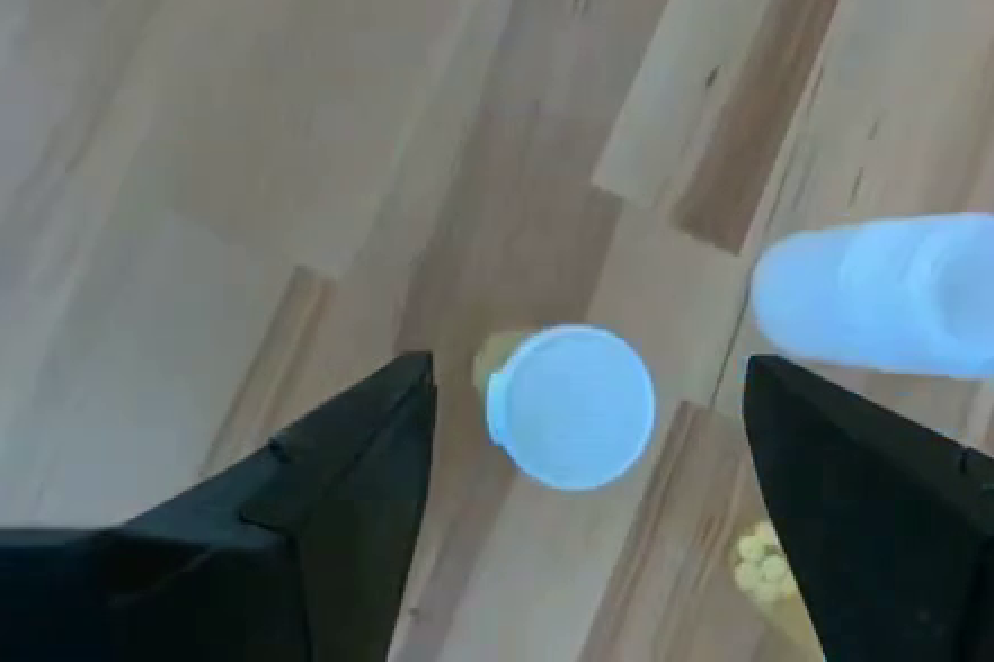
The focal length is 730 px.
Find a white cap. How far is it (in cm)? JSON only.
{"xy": [571, 388], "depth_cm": 11.4}
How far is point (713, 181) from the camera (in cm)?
18.4
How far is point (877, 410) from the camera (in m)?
0.085
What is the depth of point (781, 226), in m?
0.188
